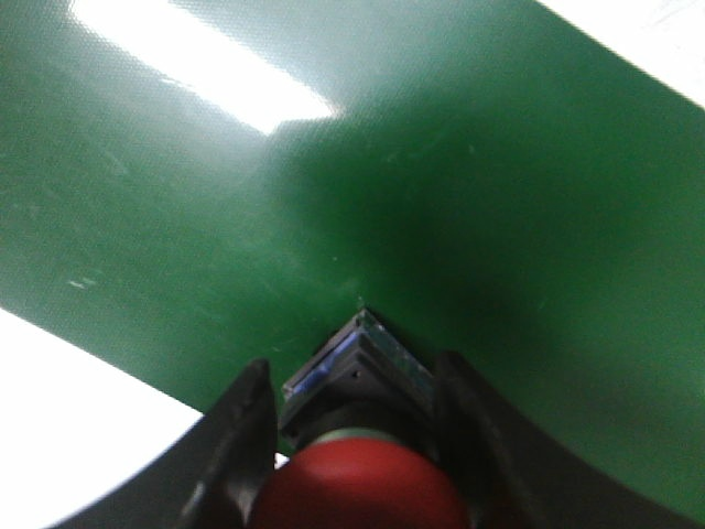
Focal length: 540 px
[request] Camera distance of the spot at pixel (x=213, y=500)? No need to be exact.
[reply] Looks like 7 cm.
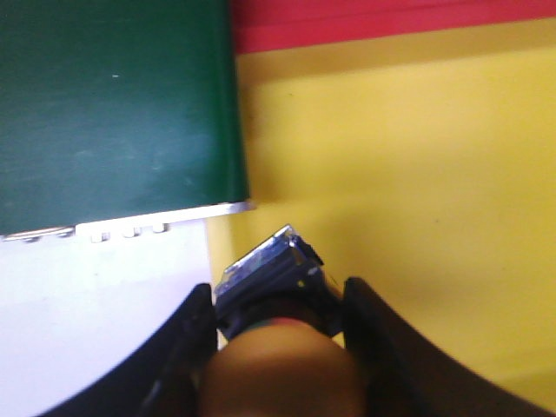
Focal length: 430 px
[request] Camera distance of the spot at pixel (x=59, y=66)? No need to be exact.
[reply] Looks like 20 cm.
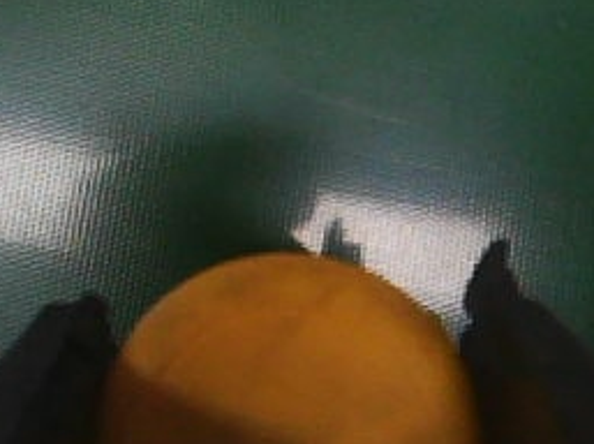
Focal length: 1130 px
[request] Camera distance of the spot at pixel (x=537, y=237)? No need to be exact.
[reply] Looks like 20 cm.
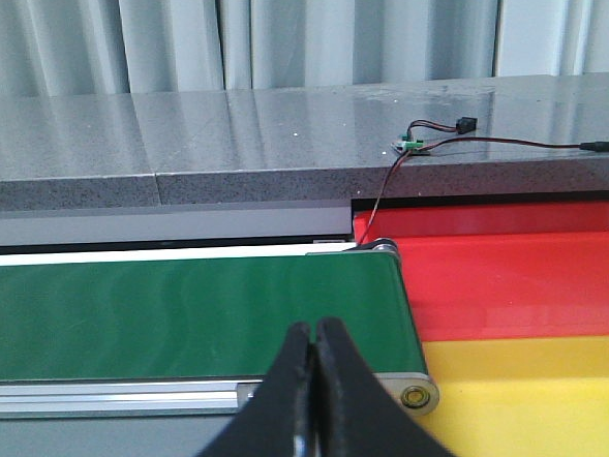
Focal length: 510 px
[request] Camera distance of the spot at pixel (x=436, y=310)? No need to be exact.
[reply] Looks like 46 cm.
